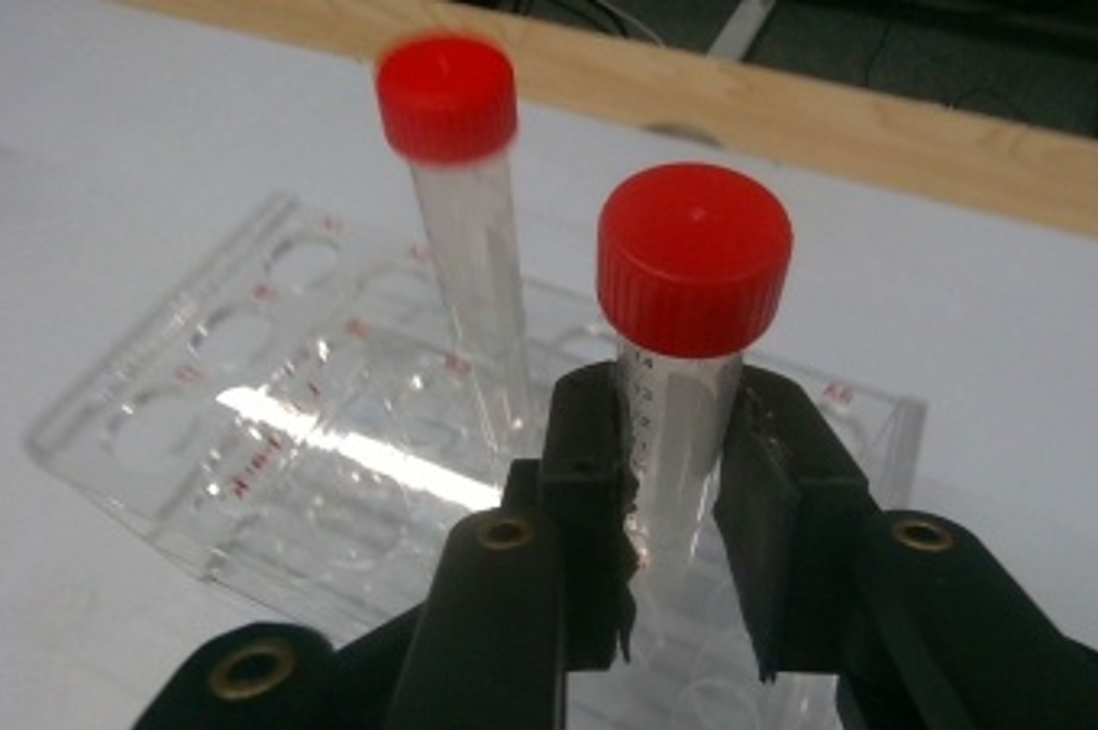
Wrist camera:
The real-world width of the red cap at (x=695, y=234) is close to 16 mm.
